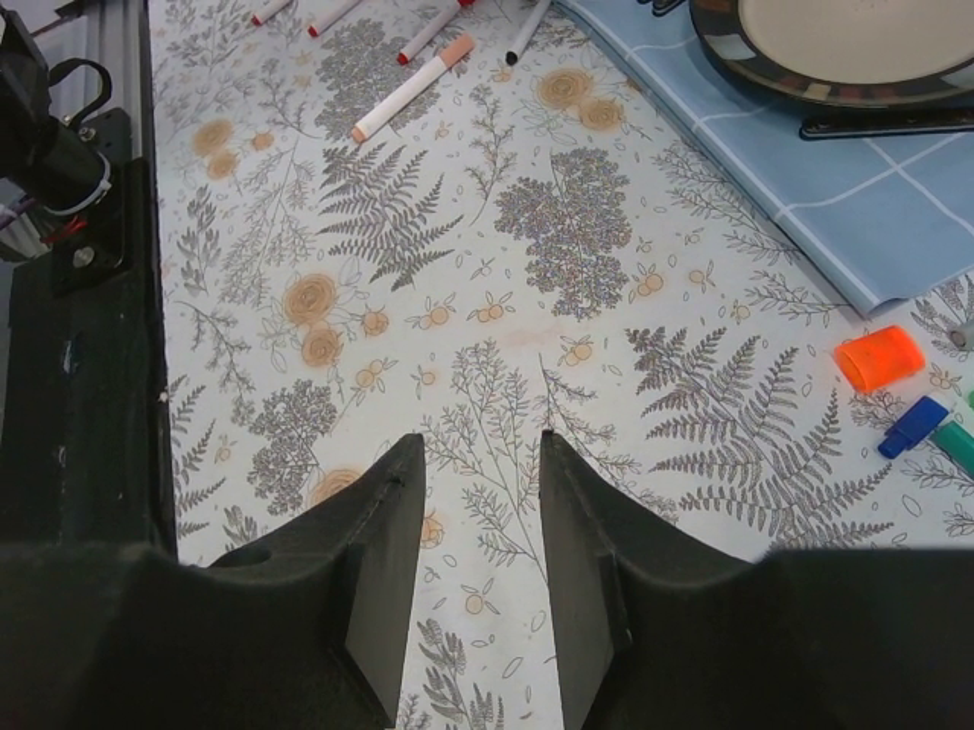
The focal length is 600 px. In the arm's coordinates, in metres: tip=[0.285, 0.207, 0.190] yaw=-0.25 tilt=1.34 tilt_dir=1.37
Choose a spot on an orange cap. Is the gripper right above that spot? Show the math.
Orange cap: pixel (884, 356)
Spot straight below the gripper: (564, 559)
Error right in the picture ≈ 0.165 m
Error up in the picture ≈ 0.088 m
Picture right, in the arm's axes = (cos(yaw), sin(yaw)) = (cos(-0.25), sin(-0.25)) = (0.969, -0.247)
Picture up, in the arm's axes = (-sin(yaw), cos(yaw)) = (0.247, 0.969)
Move = error right × picture right + error up × picture up = 0.165 × (0.969, -0.247) + 0.088 × (0.247, 0.969) = (0.182, 0.045) m
New position = tip + move = (0.285, 0.207) + (0.182, 0.045) = (0.467, 0.252) m
Length of the move = √(0.182² + 0.045²) = 0.187 m
Lined up (within 0.02 m)? 0.187 ≥ 0.02, so no
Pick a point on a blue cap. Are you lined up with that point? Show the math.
Blue cap: pixel (924, 414)
Spot straight below the gripper: (564, 559)
Error right in the picture ≈ 0.174 m
Error up in the picture ≈ 0.057 m
Picture right, in the arm's axes = (cos(yaw), sin(yaw)) = (cos(-0.25), sin(-0.25)) = (0.969, -0.247)
Picture up, in the arm's axes = (-sin(yaw), cos(yaw)) = (0.247, 0.969)
Move = error right × picture right + error up × picture up = 0.174 × (0.969, -0.247) + 0.057 × (0.247, 0.969) = (0.183, 0.012) m
New position = tip + move = (0.285, 0.207) + (0.183, 0.012) = (0.468, 0.219) m
Length of the move = √(0.183² + 0.012²) = 0.183 m
Lined up (within 0.02 m)? 0.183 ≥ 0.02, so no
